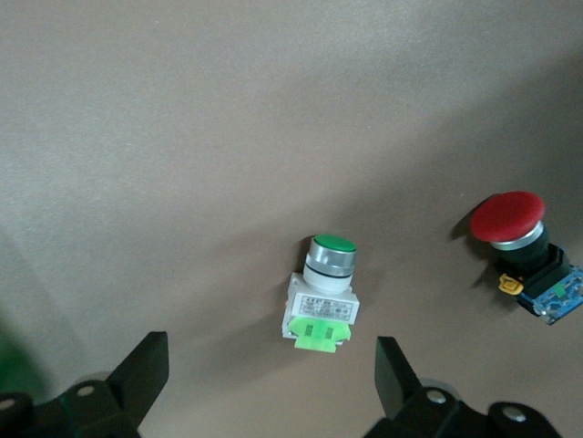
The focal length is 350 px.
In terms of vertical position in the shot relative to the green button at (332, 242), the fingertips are further down.
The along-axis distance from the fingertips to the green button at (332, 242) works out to 3.7 centimeters.
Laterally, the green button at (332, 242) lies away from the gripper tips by 3.2 centimeters right.
